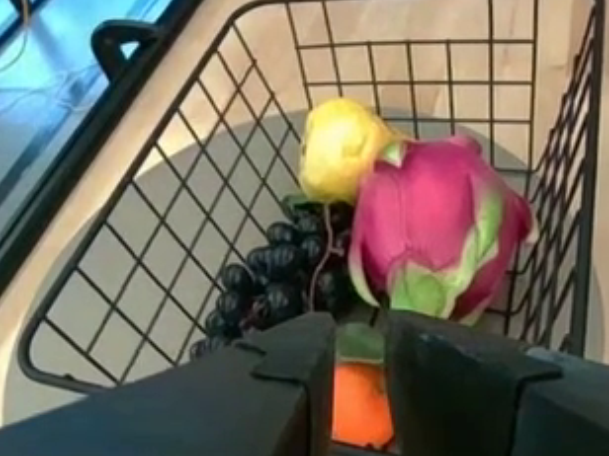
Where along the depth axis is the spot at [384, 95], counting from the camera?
The depth is 568 millimeters.

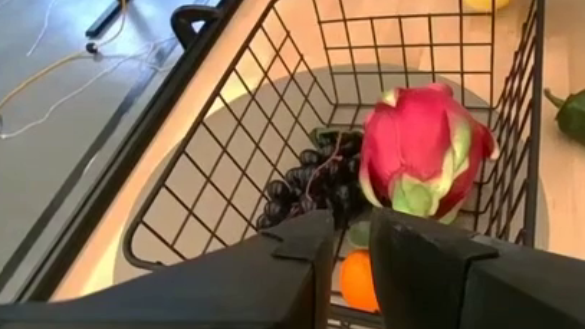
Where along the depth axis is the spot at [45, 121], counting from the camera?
The depth is 2209 millimeters.

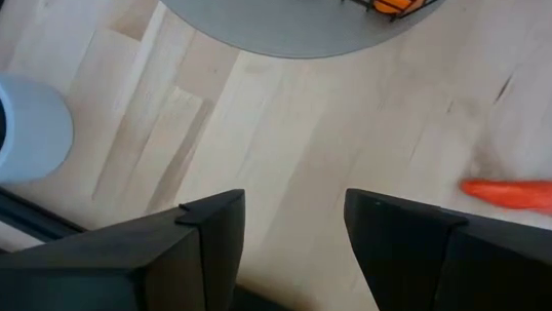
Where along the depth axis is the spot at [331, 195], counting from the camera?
The depth is 317 millimeters.

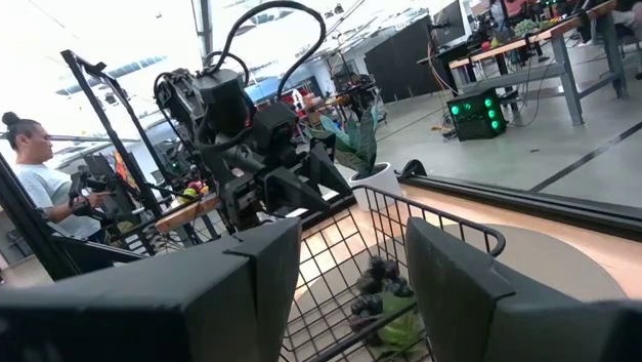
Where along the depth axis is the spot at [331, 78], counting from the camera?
The depth is 5092 millimeters.

